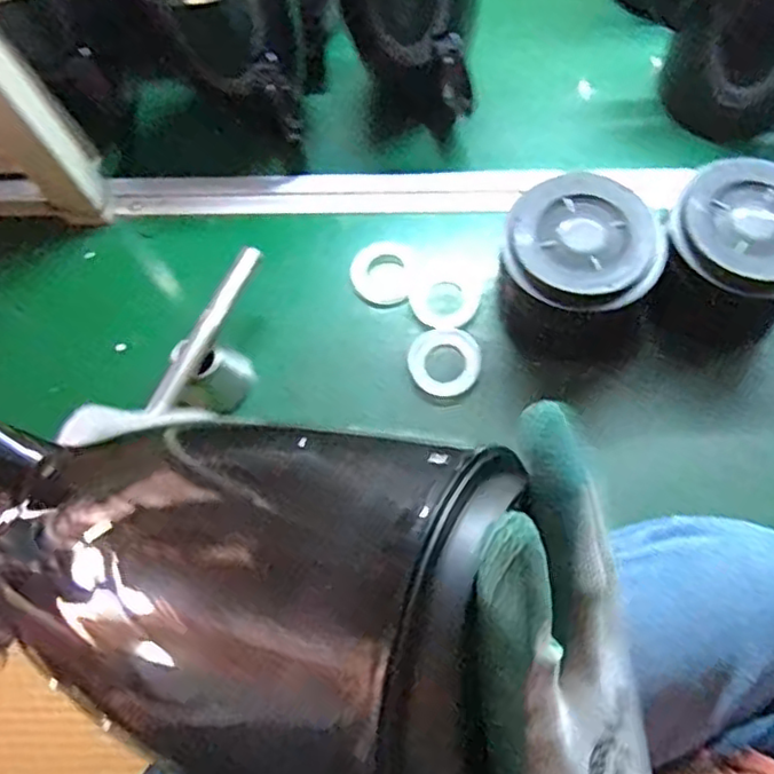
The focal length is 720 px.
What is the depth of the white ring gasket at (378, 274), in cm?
65.7
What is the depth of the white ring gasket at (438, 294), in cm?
64.3
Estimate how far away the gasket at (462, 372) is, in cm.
61.2
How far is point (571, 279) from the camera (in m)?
0.539
